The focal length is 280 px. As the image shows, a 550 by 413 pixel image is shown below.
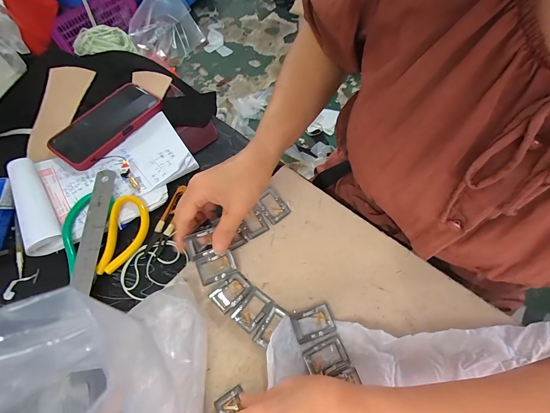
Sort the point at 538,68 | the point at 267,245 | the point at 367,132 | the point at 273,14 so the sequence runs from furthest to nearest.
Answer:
the point at 273,14
the point at 267,245
the point at 367,132
the point at 538,68

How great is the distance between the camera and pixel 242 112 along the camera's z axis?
58.61 inches

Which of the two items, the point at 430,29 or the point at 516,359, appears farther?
the point at 516,359

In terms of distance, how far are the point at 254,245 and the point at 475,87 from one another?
0.250 metres

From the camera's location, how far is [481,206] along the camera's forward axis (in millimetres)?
204

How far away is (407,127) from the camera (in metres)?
0.217

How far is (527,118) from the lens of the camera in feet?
0.527

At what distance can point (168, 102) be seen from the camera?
47.5cm

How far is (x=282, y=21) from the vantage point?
1992 mm

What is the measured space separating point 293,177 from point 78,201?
0.945ft

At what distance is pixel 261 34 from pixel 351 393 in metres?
2.127

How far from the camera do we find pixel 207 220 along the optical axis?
326 millimetres

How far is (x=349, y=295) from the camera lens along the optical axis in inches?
12.28

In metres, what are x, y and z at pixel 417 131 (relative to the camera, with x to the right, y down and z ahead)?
(0.106, -0.056, 0.212)

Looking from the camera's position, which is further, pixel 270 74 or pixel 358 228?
pixel 270 74

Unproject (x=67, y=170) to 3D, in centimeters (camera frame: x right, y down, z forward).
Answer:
(-29.6, -5.1, 40.6)

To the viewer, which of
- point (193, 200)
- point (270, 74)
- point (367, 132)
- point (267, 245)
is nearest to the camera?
point (367, 132)

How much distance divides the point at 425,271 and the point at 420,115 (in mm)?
191

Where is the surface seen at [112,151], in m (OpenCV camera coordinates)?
(-0.242, -0.083, 0.424)

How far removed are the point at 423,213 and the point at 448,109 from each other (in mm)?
93

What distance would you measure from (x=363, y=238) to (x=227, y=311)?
17.5 centimetres

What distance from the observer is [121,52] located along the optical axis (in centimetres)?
54.0

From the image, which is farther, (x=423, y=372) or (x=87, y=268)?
(x=87, y=268)
